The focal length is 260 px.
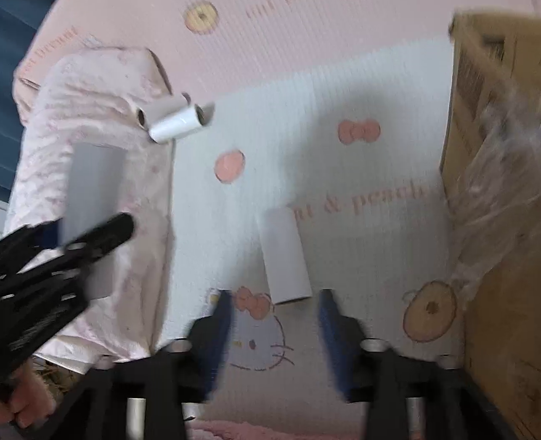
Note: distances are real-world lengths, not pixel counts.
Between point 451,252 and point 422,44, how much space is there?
27.7cm

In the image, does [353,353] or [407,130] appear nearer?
[353,353]

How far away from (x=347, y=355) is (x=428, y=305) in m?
0.174

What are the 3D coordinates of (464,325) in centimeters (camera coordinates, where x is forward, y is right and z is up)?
(16.5, 17.1, -9.1)

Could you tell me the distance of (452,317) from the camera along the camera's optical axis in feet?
0.579

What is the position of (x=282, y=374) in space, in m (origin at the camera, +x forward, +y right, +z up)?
(0.265, 0.014, -0.182)

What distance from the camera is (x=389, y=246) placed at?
0.766 ft

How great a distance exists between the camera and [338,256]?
26.4 centimetres

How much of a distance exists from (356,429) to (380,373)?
0.228 meters

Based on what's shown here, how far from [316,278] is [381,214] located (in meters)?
0.097

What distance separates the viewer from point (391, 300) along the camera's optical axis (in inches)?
8.60

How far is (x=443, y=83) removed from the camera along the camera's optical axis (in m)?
0.224

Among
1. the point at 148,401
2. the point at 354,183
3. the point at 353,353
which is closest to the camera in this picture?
the point at 148,401

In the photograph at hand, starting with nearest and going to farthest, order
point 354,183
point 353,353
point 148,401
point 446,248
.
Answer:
point 148,401 < point 353,353 < point 446,248 < point 354,183

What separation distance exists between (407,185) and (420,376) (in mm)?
217

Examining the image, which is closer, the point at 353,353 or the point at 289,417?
the point at 353,353

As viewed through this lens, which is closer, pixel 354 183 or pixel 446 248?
pixel 446 248

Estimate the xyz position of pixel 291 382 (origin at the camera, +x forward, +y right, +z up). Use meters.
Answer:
(0.255, 0.025, -0.187)

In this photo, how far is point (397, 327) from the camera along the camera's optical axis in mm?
207

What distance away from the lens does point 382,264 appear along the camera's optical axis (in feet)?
0.766

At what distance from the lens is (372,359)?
0.225 ft

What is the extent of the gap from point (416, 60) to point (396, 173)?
16.9cm

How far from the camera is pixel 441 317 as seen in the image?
0.184 metres
